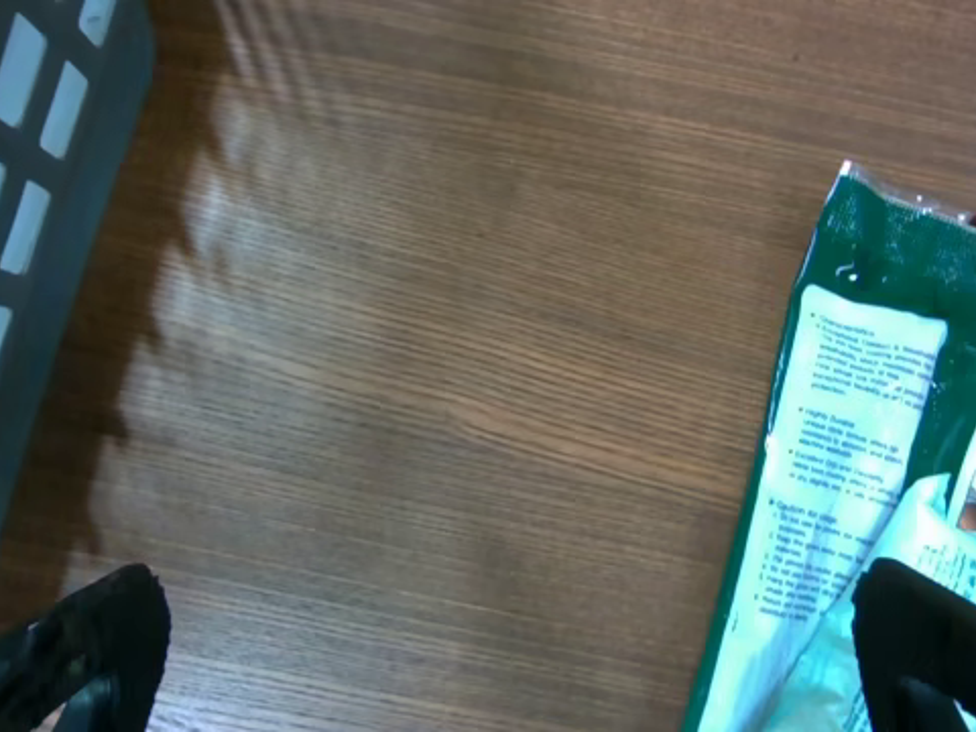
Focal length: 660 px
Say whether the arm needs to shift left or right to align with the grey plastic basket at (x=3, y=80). Left!
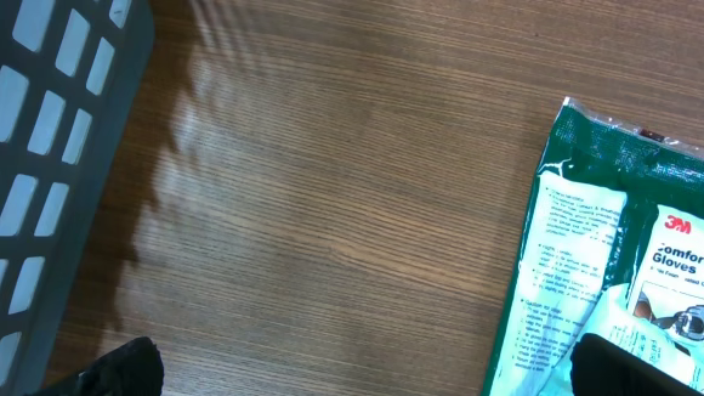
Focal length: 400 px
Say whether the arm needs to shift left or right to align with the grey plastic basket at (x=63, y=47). Left!
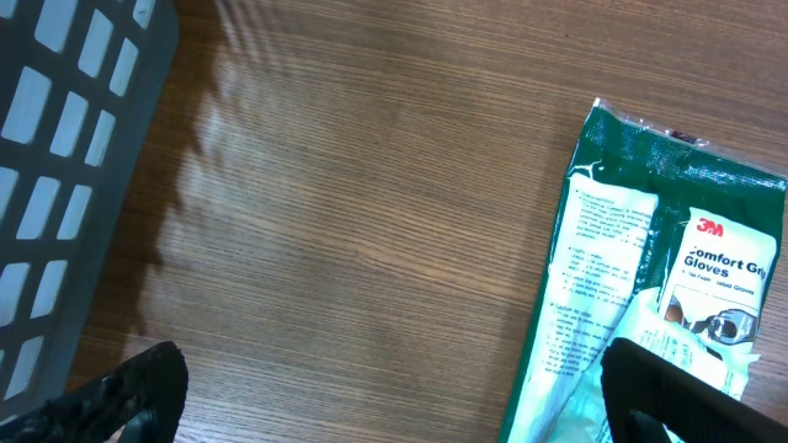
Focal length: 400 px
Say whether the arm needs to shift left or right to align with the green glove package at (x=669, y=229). Right!
